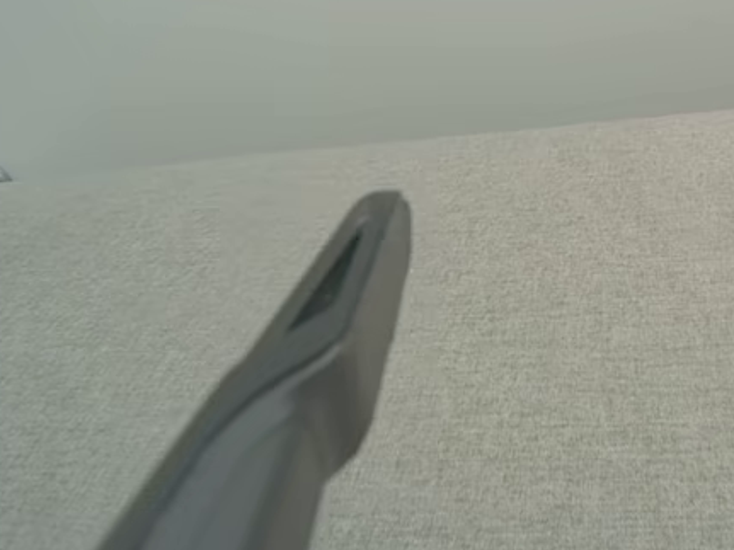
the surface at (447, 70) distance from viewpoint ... 695 mm
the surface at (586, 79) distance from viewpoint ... 651 mm
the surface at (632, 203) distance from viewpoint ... 361 mm
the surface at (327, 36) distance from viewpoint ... 719 mm
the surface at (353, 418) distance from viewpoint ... 91 mm
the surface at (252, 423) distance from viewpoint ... 81 mm
